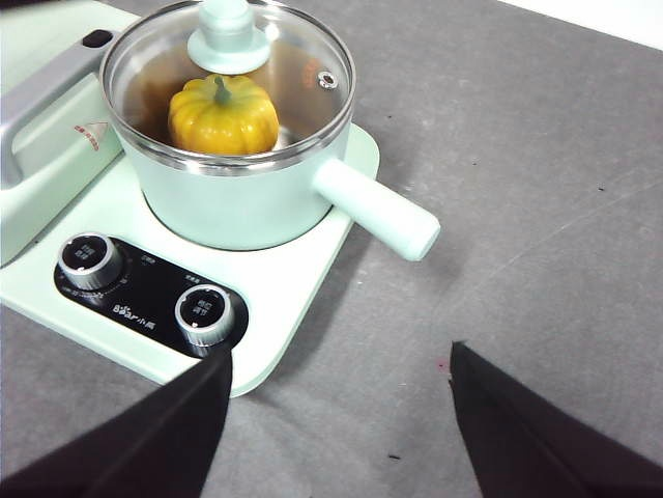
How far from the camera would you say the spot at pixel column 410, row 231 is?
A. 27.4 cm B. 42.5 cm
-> A
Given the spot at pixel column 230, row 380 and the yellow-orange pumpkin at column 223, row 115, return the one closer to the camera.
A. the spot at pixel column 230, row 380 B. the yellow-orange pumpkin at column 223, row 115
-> A
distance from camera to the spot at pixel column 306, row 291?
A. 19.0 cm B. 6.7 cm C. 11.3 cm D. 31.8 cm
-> D
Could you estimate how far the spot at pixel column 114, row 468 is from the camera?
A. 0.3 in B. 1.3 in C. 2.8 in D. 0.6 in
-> C
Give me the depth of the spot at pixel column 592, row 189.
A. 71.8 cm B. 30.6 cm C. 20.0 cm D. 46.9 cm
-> D
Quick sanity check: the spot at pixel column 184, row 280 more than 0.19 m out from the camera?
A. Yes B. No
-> A
